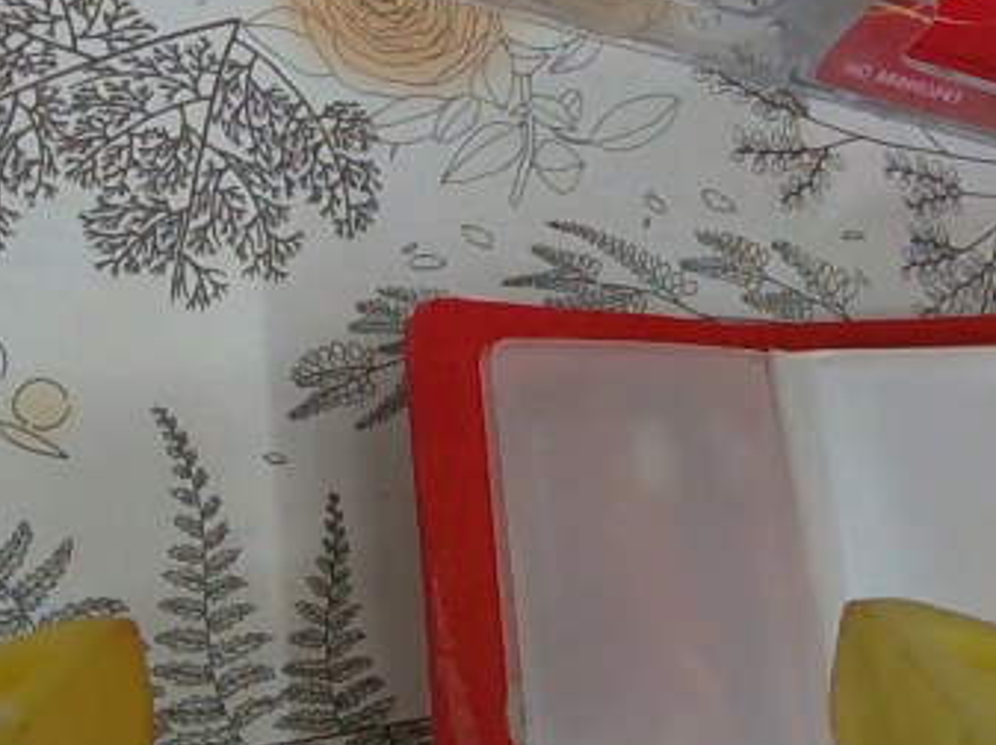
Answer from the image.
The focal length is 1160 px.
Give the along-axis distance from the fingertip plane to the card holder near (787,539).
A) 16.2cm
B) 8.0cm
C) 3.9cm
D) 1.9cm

B

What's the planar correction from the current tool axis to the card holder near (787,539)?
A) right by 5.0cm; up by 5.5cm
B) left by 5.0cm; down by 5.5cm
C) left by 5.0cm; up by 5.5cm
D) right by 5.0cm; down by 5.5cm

D

